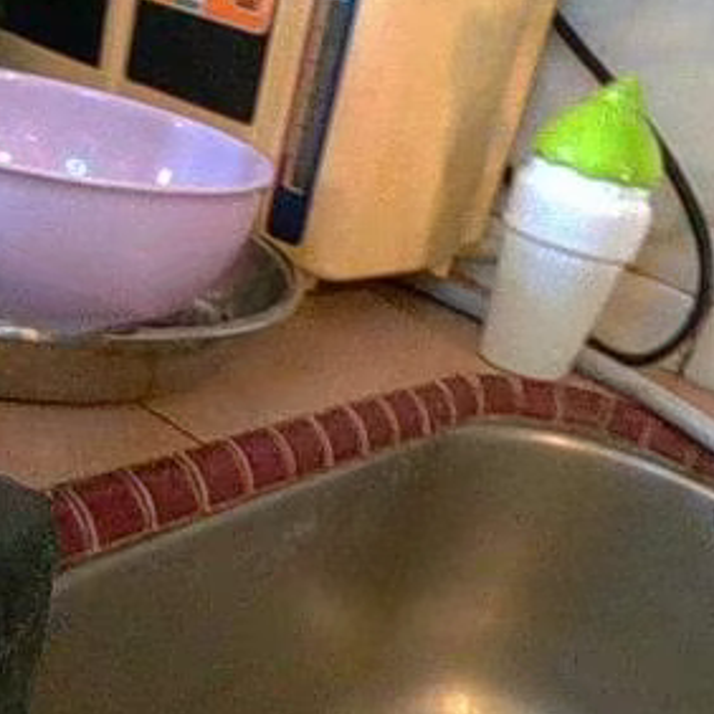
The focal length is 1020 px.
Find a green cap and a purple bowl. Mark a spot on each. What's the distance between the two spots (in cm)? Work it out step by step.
Green cap: at (603, 140), depth ≈ 36.4 cm
Purple bowl: at (107, 208), depth ≈ 25.7 cm
Offset across the image ≈ 16.3 cm
Depth offset = 36.4 - 25.7 = 10.7 cm
Total distance = sqrt(offset across the image^2 + depth offset^2) = sqrt(16.3^2 + 10.7^2) = 19.5 cm
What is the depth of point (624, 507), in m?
0.384
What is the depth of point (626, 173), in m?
0.364
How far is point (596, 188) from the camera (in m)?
0.364
